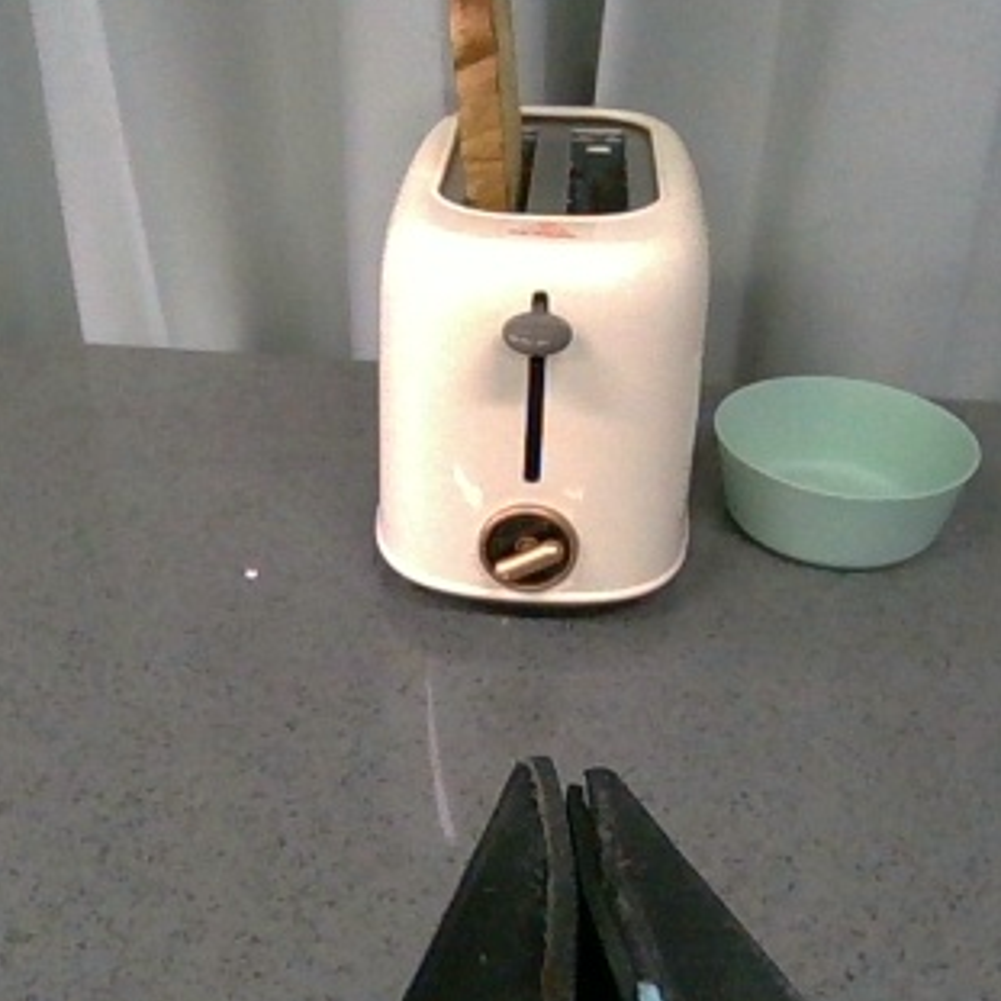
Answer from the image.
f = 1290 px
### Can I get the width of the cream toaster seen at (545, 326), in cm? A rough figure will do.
Around 12 cm across.

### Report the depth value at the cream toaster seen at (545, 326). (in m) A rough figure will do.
Roughly 0.44 m.

